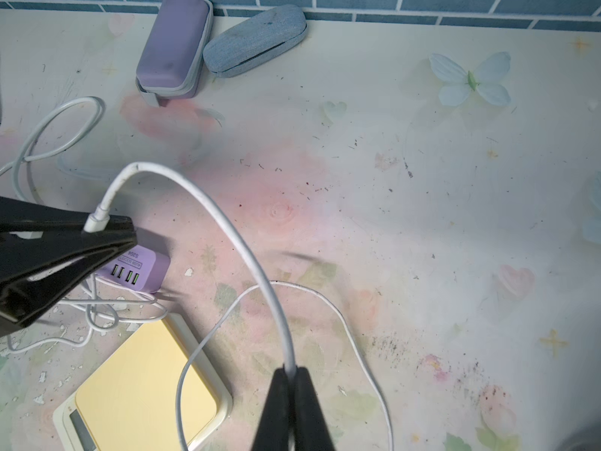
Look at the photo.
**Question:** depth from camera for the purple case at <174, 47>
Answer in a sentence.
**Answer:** In camera coordinates, the purple case at <174, 47> has a depth of 37.1 centimetres.

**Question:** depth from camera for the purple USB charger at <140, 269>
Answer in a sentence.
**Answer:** In camera coordinates, the purple USB charger at <140, 269> has a depth of 30.0 centimetres.

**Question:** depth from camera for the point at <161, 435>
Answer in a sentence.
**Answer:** In camera coordinates, the point at <161, 435> has a depth of 24.9 centimetres.

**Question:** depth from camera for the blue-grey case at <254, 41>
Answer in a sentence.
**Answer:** In camera coordinates, the blue-grey case at <254, 41> has a depth of 38.0 centimetres.

